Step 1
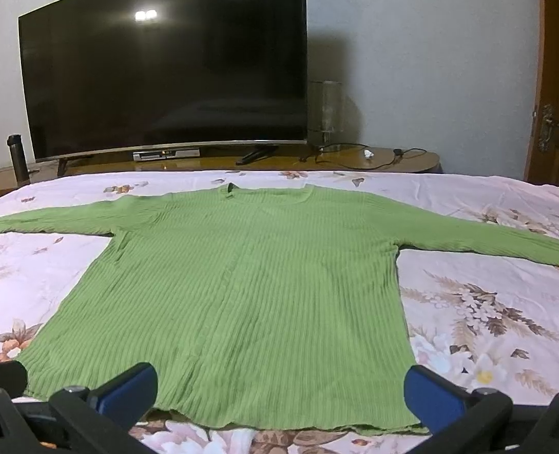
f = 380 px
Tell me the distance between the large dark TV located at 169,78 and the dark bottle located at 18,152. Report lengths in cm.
72 cm
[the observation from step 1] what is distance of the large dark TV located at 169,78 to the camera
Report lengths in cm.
123 cm
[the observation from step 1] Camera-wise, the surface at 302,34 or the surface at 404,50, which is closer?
The surface at 302,34
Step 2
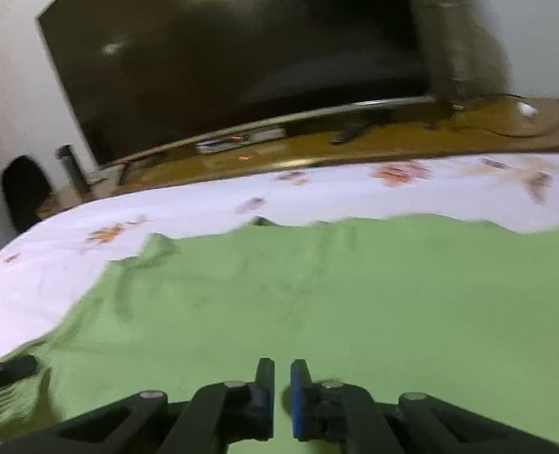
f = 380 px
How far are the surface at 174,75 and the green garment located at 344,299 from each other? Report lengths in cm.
93 cm
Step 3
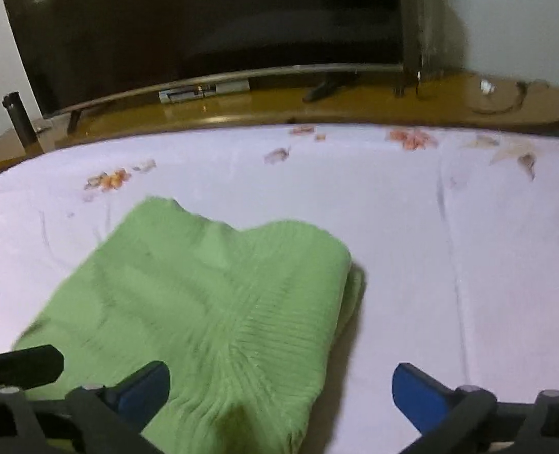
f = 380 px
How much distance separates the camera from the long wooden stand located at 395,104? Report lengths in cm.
78 cm
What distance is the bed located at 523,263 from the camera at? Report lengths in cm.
26 cm
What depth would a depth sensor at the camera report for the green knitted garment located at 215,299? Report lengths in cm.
26 cm
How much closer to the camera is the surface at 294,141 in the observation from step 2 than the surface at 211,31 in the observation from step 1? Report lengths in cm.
23 cm
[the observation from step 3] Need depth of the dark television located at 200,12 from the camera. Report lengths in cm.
83 cm
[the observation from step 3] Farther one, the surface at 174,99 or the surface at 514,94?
The surface at 174,99
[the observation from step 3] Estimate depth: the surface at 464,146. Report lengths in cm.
42 cm
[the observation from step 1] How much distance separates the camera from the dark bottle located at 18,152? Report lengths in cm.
129 cm
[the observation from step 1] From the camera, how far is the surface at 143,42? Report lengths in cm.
117 cm
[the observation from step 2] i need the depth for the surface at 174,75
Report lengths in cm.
97 cm
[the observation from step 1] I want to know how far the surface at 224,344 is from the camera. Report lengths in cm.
34 cm
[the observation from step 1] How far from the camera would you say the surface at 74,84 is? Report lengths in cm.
125 cm
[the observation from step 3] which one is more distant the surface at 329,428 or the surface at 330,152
The surface at 330,152
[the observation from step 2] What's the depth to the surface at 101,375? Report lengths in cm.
23 cm
